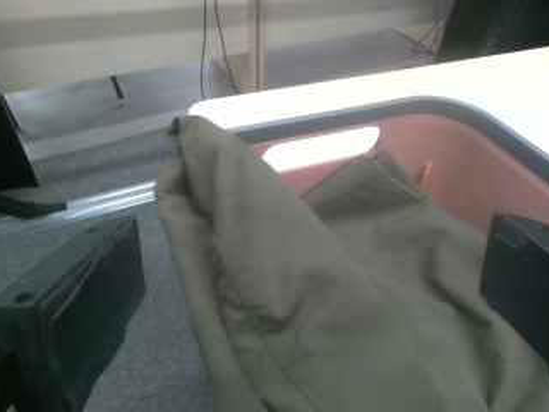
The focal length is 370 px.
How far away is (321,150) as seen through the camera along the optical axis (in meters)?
0.24

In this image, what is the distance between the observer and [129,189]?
1205mm

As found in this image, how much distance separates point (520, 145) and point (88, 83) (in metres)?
1.85

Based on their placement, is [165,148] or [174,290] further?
[165,148]

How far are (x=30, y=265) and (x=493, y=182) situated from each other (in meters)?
1.13

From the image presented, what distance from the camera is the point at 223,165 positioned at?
0.16m

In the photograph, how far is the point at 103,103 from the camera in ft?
5.18

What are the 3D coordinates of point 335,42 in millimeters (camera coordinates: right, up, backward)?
(348, 938, -2124)

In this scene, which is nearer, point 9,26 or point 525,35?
point 9,26

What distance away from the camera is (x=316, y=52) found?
2021 millimetres

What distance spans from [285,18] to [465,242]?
56.91 inches

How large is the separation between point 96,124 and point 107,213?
51.3 centimetres

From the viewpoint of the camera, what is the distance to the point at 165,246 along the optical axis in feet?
3.53

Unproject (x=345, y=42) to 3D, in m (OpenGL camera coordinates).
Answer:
(0.408, 0.941, -2.130)

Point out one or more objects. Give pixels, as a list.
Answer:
- cloth (289, 258)

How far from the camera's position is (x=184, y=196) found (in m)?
0.16

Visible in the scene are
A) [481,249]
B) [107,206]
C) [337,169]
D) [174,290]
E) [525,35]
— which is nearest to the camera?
[481,249]

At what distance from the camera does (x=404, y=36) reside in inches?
87.44
